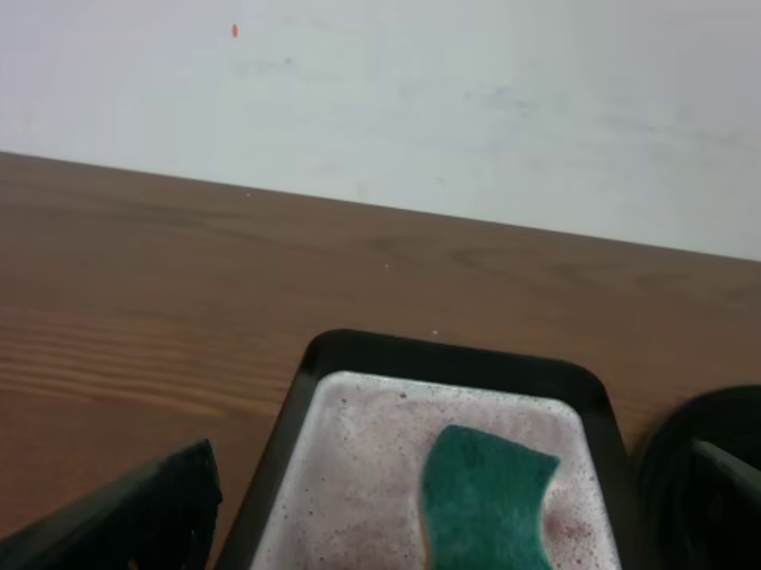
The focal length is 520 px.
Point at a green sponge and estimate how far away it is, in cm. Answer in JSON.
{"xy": [485, 477], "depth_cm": 25.8}
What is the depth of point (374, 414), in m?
0.31
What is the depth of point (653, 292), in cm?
53.6
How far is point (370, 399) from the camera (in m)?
0.32
